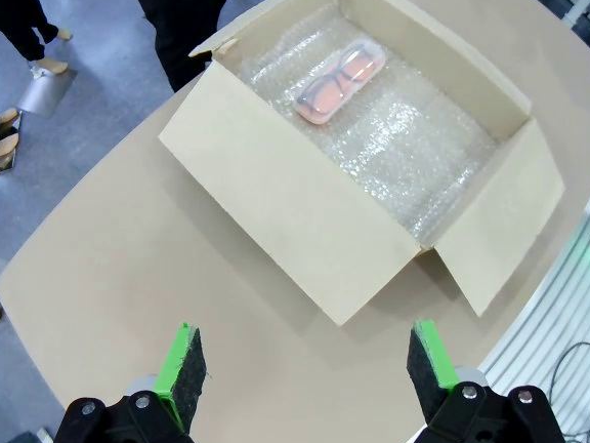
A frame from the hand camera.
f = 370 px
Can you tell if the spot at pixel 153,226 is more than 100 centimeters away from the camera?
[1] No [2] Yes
[1] No
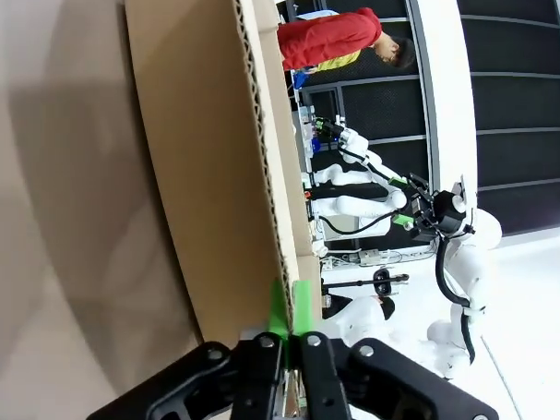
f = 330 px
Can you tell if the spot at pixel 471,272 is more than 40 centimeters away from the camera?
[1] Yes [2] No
[1] Yes
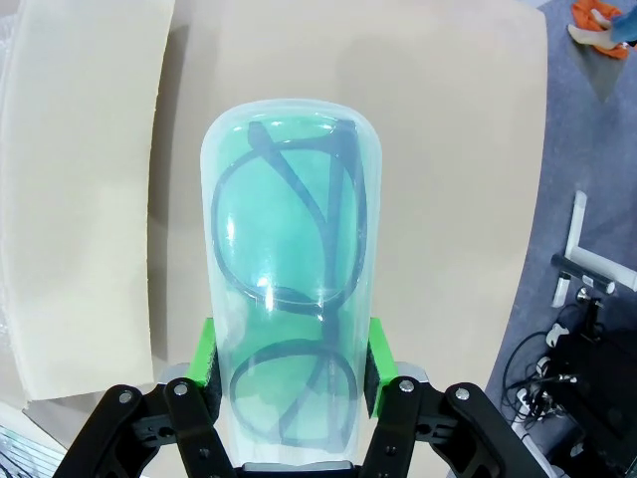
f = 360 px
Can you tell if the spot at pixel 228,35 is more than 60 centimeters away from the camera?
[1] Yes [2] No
[2] No
